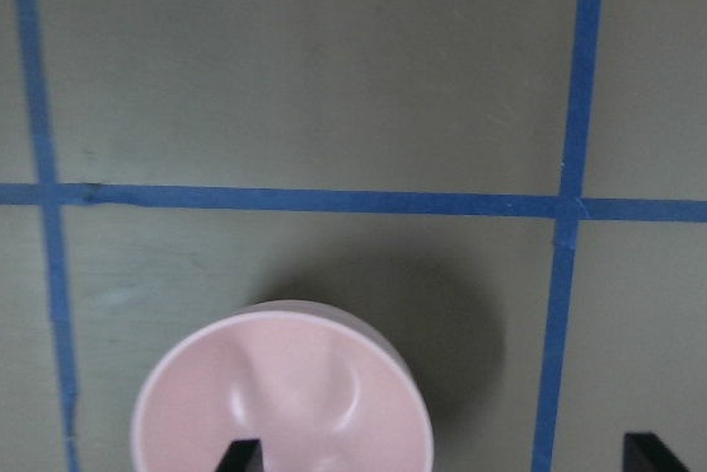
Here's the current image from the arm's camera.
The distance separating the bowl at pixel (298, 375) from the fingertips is 0.14 m.
